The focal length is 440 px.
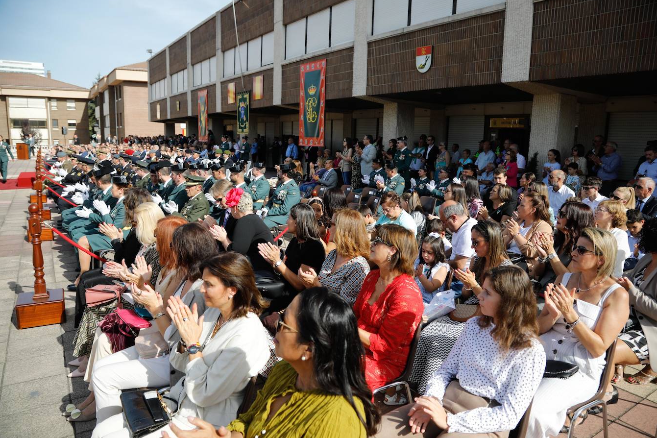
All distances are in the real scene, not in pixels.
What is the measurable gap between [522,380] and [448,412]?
45 centimetres

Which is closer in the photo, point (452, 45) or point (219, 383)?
point (219, 383)

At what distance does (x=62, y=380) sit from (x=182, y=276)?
64.7 inches

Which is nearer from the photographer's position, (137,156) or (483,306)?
(483,306)

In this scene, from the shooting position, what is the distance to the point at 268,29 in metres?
19.4

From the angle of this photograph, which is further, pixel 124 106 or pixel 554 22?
pixel 124 106

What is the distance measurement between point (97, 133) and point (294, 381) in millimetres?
66117

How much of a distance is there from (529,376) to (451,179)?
9030 mm

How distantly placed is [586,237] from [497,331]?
1.21m

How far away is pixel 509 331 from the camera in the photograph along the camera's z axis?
2.38m

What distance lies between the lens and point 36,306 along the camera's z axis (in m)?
5.16

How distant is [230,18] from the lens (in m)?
23.0

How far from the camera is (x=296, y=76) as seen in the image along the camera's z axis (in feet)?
57.8

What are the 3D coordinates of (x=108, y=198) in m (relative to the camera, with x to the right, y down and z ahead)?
(-4.08, -0.38, 8.17)

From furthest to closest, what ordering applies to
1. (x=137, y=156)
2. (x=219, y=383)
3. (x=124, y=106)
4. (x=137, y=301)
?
(x=124, y=106) > (x=137, y=156) > (x=137, y=301) > (x=219, y=383)

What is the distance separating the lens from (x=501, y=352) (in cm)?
239

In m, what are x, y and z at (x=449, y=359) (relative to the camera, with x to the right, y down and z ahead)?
(0.73, 0.85, 2.68)

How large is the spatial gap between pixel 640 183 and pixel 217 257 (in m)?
6.76

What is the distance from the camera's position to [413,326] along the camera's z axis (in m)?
2.93

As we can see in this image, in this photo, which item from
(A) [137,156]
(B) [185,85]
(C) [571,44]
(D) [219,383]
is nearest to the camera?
(D) [219,383]

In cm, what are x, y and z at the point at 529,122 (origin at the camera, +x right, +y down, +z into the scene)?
(592, -283, 1295)

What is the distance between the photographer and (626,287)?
11.0 feet

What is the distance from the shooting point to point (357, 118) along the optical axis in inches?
769
